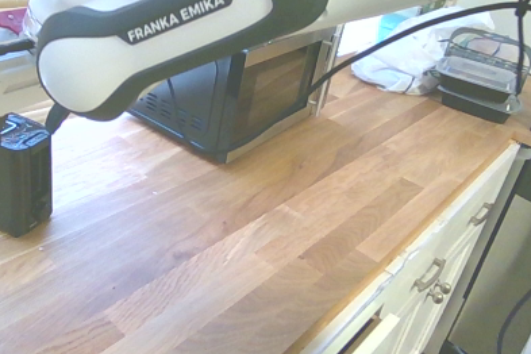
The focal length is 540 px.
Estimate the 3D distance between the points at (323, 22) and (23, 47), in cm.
32.2
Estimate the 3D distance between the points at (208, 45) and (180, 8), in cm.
3.3
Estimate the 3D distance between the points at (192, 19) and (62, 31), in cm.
11.2
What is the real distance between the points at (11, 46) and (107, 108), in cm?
16.9
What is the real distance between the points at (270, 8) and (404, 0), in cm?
9.6
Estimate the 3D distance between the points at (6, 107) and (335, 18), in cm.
38.2
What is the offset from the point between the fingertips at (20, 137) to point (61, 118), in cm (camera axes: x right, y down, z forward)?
4.9, -2.5, 1.2
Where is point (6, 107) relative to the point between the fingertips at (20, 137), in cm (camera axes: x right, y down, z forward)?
2.5, -3.8, -11.5
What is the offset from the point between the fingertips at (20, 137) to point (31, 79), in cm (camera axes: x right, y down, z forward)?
5.4, -6.9, -11.8
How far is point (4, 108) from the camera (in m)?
0.589
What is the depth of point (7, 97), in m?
0.577
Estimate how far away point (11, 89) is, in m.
0.573
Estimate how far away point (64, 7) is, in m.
0.518
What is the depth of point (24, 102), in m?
0.607
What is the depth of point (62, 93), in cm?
43.8
